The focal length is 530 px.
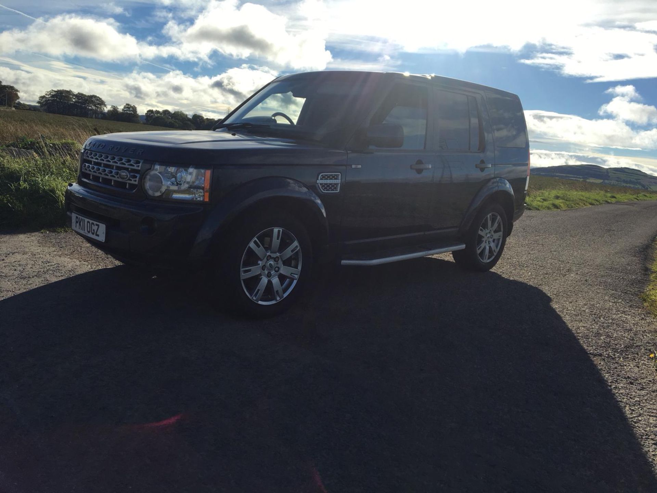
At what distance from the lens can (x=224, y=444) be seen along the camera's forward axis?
243 centimetres

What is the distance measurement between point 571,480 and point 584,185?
154 feet

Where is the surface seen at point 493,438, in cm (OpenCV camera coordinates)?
(85, 99, 276)

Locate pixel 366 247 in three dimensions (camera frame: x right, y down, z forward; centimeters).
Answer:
(34, 1, 473)

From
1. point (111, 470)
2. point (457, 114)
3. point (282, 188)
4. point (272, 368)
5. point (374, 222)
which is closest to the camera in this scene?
point (111, 470)

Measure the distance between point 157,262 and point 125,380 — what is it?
3.05 feet

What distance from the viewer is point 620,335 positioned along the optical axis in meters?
4.68

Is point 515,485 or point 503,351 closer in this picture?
point 515,485

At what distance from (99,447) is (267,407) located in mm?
838

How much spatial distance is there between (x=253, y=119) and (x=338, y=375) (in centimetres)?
280

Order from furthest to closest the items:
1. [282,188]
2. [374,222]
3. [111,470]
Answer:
[374,222] → [282,188] → [111,470]

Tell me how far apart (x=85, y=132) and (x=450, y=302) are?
10354mm

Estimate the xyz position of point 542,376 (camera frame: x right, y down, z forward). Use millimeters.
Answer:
(1446, 881, 3619)

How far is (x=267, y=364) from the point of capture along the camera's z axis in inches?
131

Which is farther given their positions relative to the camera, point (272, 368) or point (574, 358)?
point (574, 358)

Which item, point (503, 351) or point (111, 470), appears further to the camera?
point (503, 351)

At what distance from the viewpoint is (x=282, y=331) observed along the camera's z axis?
392 centimetres

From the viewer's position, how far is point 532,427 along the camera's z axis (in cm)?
292

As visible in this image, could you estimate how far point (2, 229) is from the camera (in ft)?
21.1

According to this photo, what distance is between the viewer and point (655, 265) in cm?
823

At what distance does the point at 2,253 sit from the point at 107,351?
280cm

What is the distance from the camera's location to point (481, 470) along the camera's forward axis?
8.07 feet

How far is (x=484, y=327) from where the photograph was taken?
4508 millimetres
